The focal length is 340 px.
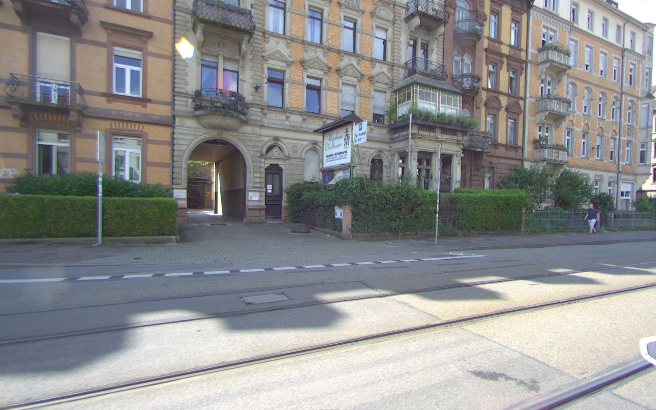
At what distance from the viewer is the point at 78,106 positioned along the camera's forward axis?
43.3 feet

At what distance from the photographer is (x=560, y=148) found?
2759 cm

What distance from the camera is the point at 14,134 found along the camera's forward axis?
13.0 metres

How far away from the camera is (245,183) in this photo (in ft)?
56.2

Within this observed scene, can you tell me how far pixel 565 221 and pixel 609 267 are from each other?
44.6 feet

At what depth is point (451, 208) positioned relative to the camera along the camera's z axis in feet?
51.1

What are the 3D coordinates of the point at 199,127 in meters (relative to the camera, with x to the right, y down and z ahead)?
(-6.19, -3.60, 15.88)

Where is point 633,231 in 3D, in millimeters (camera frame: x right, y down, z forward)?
(17970, 1341, 19925)

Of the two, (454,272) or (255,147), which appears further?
(255,147)

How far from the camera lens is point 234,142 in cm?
1678

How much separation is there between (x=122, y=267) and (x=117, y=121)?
1016cm

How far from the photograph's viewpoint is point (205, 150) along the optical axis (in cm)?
2196

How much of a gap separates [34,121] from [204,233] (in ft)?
26.7

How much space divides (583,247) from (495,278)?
7.83 m

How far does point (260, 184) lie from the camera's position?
17.4 metres

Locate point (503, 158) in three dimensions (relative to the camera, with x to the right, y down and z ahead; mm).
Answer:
(13411, -3664, 26112)

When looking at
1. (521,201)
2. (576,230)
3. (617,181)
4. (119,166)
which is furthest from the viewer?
(617,181)

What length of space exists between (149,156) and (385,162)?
42.7 ft

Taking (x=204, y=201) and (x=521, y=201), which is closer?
(x=521, y=201)

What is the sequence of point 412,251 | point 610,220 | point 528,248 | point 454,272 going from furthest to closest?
point 610,220 → point 528,248 → point 412,251 → point 454,272

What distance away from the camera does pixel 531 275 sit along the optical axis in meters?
7.16

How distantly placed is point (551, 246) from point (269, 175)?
1317 centimetres

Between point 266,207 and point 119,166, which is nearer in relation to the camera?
point 119,166
